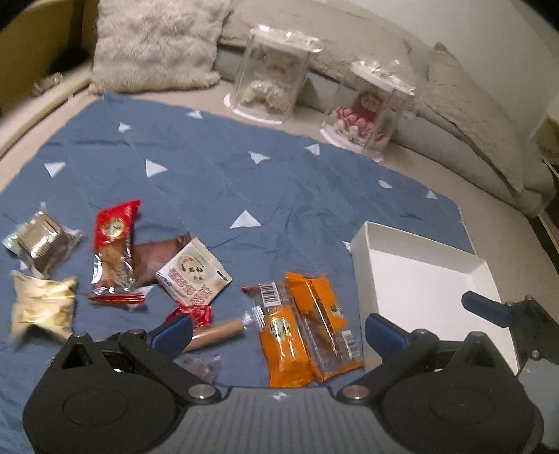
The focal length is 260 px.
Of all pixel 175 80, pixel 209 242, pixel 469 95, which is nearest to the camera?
pixel 209 242

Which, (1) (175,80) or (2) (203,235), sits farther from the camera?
(1) (175,80)

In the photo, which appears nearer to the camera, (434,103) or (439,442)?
(439,442)

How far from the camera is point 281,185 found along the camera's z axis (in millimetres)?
421

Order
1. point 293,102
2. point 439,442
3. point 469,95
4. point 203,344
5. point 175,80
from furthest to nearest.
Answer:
point 469,95, point 293,102, point 175,80, point 203,344, point 439,442

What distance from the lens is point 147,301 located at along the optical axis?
0.249m

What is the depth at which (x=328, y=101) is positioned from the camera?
2.313ft

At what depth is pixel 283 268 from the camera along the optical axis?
33.5 cm

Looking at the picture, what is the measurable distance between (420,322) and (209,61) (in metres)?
0.774

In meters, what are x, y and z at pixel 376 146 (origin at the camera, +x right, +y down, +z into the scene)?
(0.261, -0.293, 0.624)

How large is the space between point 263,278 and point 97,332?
203mm

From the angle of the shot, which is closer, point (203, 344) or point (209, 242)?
point (203, 344)

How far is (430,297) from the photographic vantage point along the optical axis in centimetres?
38.0

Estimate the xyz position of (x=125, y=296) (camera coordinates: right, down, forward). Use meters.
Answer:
(-0.152, 0.041, 0.224)

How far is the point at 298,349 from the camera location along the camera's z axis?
0.811 ft

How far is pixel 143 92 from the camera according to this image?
1.616ft

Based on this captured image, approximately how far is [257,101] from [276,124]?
7.9 cm

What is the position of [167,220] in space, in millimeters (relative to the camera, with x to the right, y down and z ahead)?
(-145, -45, 314)

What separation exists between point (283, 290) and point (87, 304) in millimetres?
218

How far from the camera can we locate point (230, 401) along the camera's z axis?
0.057m

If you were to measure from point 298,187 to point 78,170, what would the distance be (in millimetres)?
365

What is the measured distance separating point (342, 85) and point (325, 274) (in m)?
0.547

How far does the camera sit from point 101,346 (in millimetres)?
79
